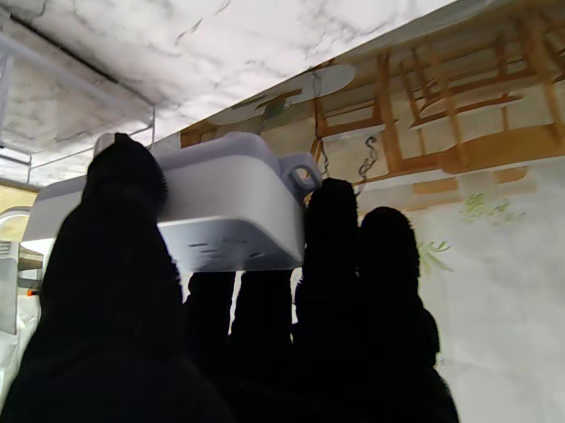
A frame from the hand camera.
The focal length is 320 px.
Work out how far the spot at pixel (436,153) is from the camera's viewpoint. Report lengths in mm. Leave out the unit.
565
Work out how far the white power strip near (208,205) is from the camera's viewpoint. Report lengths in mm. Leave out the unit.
96
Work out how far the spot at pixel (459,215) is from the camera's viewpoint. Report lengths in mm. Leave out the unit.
511
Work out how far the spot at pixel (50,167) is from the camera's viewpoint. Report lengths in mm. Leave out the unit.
688
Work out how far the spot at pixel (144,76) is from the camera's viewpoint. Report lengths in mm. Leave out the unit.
418
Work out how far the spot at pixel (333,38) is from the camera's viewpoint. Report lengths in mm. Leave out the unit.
386
